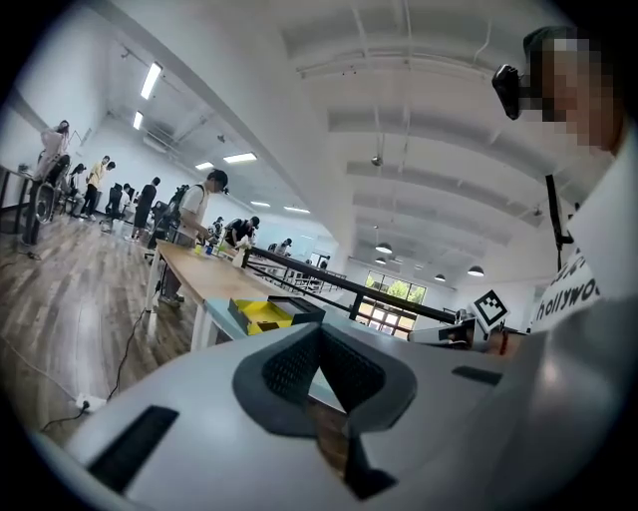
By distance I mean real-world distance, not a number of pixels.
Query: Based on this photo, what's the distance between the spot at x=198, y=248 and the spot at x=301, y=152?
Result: around 1.93 m
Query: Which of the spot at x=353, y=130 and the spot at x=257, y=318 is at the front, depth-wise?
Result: the spot at x=257, y=318
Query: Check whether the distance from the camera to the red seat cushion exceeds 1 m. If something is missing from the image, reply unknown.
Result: unknown
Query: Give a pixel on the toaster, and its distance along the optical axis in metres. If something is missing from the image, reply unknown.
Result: unknown
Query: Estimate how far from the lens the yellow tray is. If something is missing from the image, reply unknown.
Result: around 0.62 m
